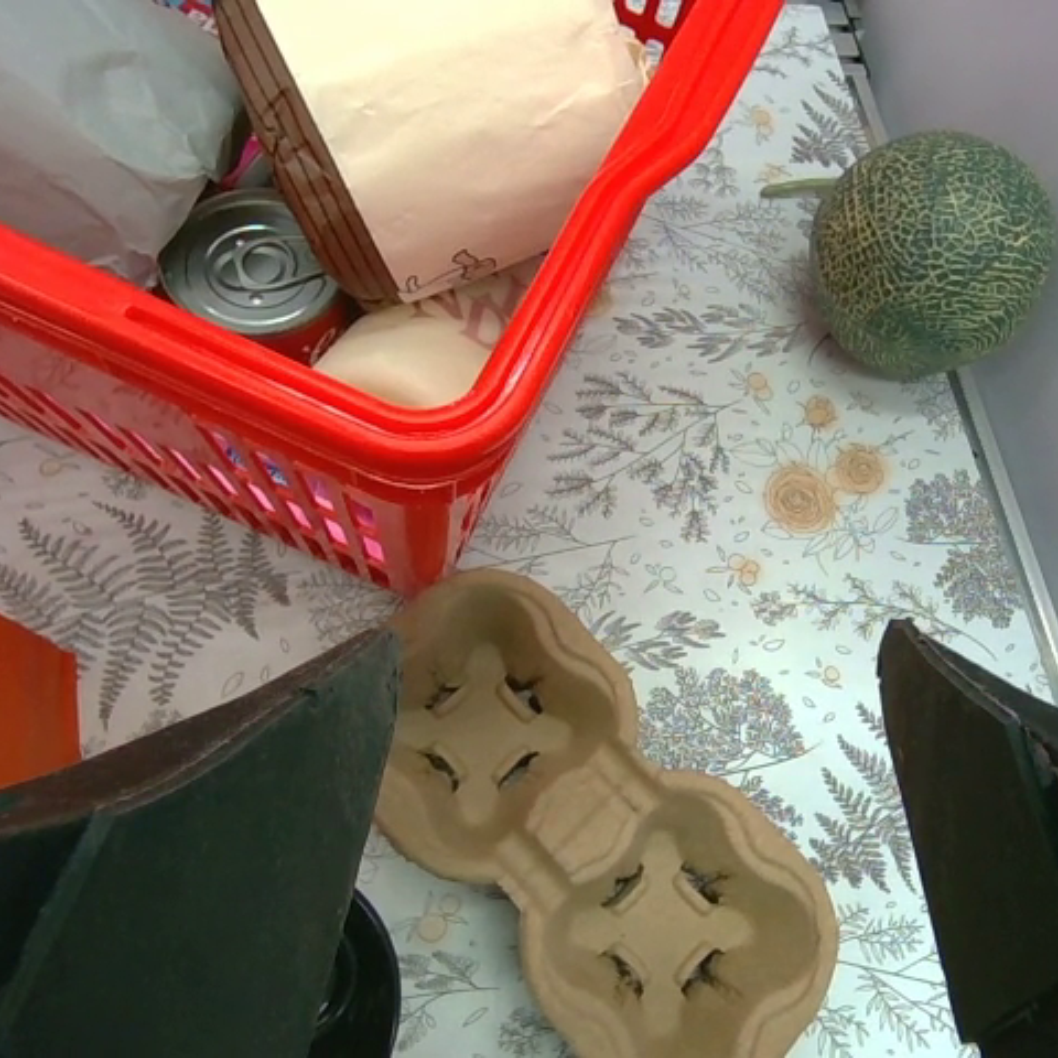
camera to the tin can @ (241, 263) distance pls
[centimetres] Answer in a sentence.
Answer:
In this image, the depth of the tin can @ (241, 263) is roughly 32.8 centimetres.
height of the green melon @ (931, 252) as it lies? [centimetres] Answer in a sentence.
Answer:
The green melon @ (931, 252) rises 12.0 centimetres from the table.
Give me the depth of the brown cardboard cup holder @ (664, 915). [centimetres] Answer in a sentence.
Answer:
The distance between the lens and the brown cardboard cup holder @ (664, 915) is 34.9 centimetres.
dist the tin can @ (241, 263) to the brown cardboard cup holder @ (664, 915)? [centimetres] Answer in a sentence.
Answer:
Going straight from the tin can @ (241, 263) to the brown cardboard cup holder @ (664, 915) covers 30.5 centimetres.
